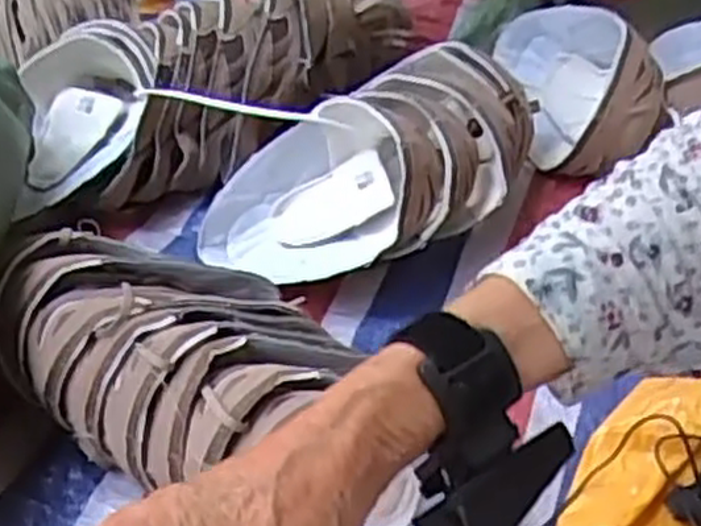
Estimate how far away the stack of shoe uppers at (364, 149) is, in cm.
100.6
